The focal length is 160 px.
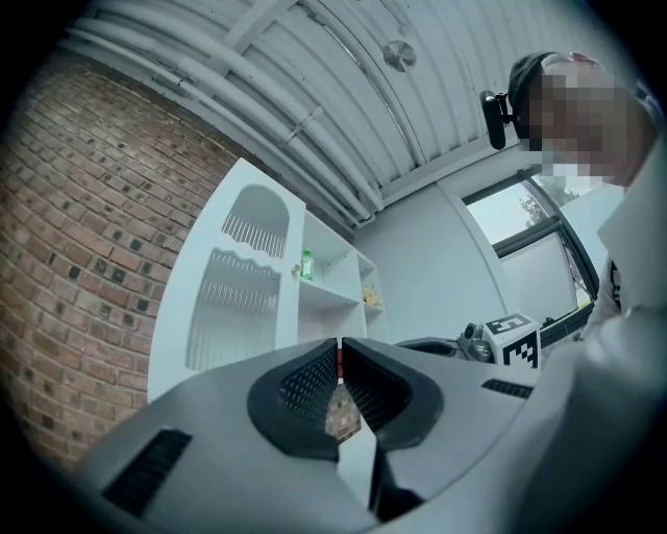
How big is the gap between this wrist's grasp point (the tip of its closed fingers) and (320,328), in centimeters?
73.9

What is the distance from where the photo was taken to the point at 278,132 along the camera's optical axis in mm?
799

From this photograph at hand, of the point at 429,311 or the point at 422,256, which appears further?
the point at 422,256

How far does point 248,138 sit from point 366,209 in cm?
114.9

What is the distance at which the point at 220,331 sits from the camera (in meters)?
0.251

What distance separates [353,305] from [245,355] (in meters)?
0.552

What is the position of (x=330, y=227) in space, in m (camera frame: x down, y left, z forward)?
(-0.339, 0.035, 1.473)

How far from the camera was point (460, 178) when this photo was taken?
1.192 meters

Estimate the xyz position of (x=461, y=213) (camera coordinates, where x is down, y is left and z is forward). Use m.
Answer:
(-0.428, -1.078, 1.099)

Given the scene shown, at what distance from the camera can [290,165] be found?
1.034m

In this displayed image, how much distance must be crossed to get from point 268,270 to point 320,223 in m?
0.401

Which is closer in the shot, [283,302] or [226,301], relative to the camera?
[226,301]

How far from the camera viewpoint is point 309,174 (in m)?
1.140

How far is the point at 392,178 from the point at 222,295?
72.93 inches

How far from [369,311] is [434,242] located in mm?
829

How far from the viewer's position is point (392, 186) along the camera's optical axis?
1.541 meters

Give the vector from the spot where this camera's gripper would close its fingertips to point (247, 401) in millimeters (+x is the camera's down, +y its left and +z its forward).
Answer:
(-3, 40, -67)

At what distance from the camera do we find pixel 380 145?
4.128 feet

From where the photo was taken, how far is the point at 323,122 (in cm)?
106.5

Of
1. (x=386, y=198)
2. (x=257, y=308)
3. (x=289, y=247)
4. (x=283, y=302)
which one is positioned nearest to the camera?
(x=257, y=308)

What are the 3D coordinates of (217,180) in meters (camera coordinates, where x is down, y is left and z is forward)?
(-0.428, 0.606, 0.650)

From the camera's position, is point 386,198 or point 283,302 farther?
point 386,198

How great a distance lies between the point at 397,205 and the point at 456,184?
2.130 feet

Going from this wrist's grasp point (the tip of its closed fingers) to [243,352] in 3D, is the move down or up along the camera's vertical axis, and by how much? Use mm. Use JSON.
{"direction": "down", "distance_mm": 126}

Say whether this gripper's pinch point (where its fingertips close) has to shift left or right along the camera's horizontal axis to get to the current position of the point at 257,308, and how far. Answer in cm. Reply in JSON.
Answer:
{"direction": "left", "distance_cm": 18.2}

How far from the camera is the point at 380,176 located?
1552 mm

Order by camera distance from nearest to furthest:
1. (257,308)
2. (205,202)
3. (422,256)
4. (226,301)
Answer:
(226,301) < (257,308) < (205,202) < (422,256)
